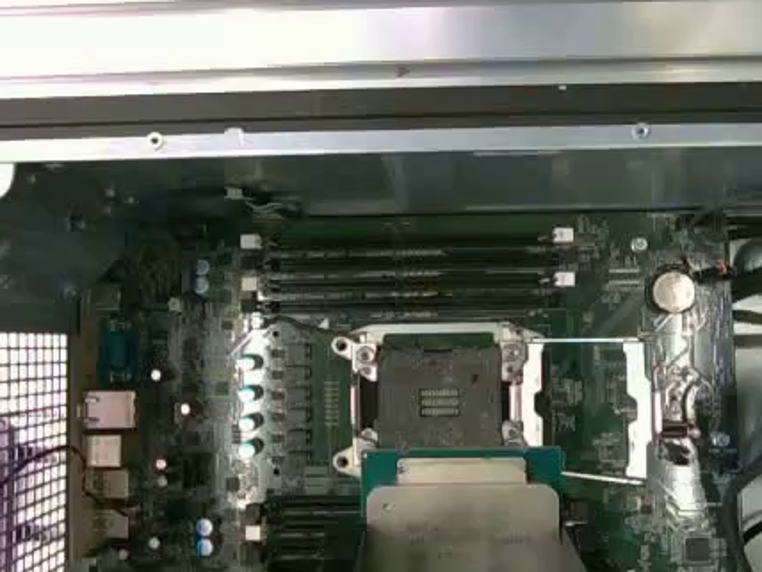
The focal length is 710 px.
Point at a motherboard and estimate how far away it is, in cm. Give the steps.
Location: (283, 344)
Endpoints: (135, 419), (733, 410)
Apparent size = √((733 − 135)² + (419 − 410)²) = 598 px
True size ≈ 28.3 cm
Distance = focal length × true size / apparent size = 710 × 28.3 / 598 = 33.6 cm
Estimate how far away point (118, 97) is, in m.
0.202
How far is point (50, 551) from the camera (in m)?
0.292
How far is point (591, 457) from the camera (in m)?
0.337
